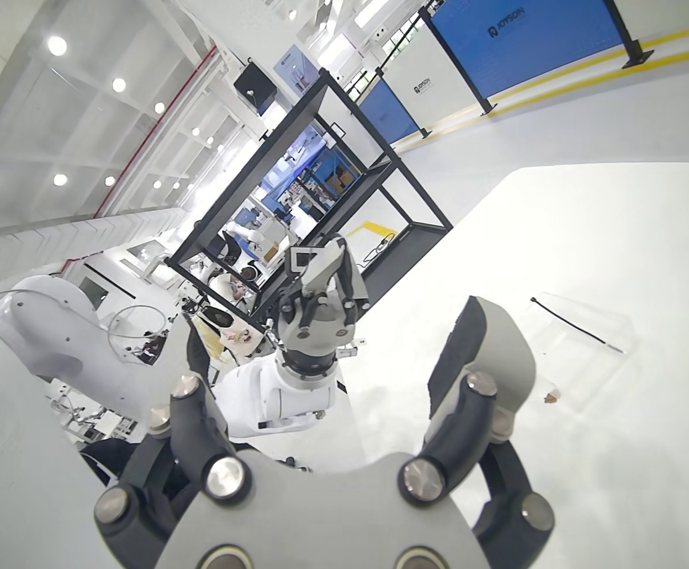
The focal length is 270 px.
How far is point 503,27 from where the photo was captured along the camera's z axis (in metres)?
2.020

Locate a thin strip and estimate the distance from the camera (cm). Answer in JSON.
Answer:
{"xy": [574, 326], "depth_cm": 29.6}

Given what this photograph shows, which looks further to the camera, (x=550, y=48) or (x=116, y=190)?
(x=116, y=190)

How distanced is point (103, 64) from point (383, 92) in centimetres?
308.9

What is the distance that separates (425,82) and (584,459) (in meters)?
3.854

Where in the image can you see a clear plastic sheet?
(595,359)

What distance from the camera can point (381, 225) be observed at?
2.465 meters

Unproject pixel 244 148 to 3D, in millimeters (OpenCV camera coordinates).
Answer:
(-1736, -2360, 4442)

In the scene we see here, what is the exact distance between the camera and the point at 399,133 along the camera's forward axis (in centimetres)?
358.3

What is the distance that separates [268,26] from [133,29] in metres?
1.417

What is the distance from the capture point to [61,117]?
2242 millimetres

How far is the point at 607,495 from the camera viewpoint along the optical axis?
197 mm

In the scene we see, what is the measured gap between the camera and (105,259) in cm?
361.4

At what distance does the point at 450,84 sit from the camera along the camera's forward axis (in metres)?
2.839

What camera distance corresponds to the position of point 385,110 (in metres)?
3.402

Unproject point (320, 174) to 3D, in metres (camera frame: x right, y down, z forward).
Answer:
(-0.254, -1.132, 2.688)

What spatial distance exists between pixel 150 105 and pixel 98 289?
2.630 metres

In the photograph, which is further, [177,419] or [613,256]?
[613,256]

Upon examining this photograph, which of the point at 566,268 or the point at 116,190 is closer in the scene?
the point at 566,268
